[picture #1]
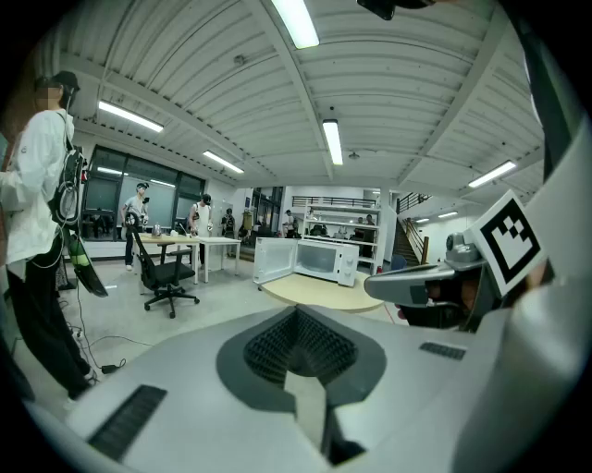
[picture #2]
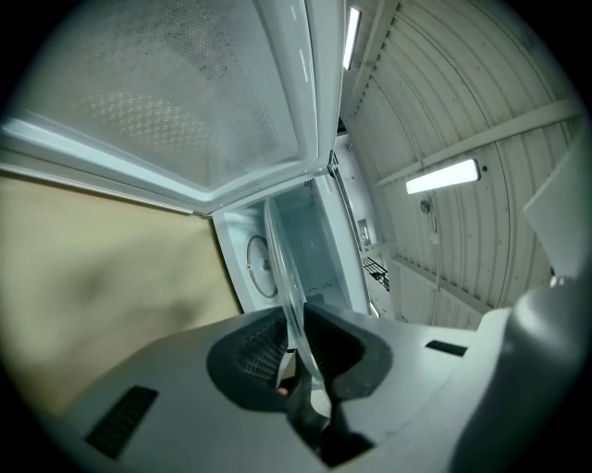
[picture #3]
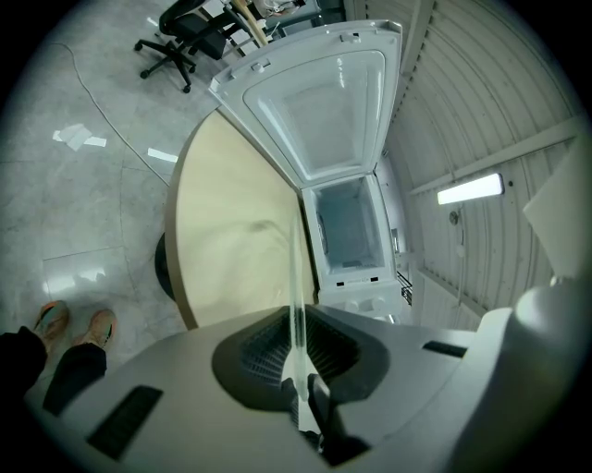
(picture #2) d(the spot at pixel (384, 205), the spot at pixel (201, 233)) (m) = 3.70
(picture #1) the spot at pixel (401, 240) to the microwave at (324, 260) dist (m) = 5.38
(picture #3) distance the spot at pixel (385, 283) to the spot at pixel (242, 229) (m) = 0.40
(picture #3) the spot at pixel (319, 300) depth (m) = 0.40
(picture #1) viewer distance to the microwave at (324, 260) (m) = 1.15
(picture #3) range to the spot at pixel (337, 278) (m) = 0.41
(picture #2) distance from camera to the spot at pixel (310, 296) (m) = 0.43
